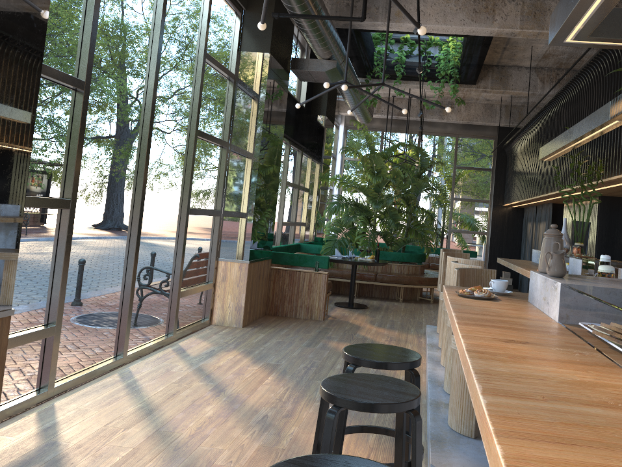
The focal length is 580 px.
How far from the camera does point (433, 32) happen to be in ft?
24.4

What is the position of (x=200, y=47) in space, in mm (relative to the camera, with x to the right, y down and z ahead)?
(-1138, -1911, 5950)

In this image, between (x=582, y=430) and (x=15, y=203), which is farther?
(x=15, y=203)

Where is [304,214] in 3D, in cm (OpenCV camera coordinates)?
(-12, -36, 1090)

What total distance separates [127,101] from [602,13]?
3675 mm

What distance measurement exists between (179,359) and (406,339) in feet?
9.11

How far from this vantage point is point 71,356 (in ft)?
14.6

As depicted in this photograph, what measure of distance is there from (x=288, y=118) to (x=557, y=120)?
4279 mm

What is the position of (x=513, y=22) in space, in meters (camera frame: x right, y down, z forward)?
(2.58, -2.70, 7.00)

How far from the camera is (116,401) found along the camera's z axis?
4.19m

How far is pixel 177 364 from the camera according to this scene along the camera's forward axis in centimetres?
522

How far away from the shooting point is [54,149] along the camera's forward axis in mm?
3946

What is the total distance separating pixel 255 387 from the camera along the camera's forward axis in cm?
468

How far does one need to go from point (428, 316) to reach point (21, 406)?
610 cm

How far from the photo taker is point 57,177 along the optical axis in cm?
402

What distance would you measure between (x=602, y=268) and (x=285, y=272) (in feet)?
15.9

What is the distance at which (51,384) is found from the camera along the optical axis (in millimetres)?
4166

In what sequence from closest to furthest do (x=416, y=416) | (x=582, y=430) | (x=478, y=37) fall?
1. (x=582, y=430)
2. (x=416, y=416)
3. (x=478, y=37)

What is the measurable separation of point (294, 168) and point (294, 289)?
3354mm

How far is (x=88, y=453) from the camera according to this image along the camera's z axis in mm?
3350

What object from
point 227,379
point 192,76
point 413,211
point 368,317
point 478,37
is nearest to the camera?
point 227,379

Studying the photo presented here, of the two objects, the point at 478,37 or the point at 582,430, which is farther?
the point at 478,37

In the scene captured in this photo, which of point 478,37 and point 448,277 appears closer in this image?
point 448,277
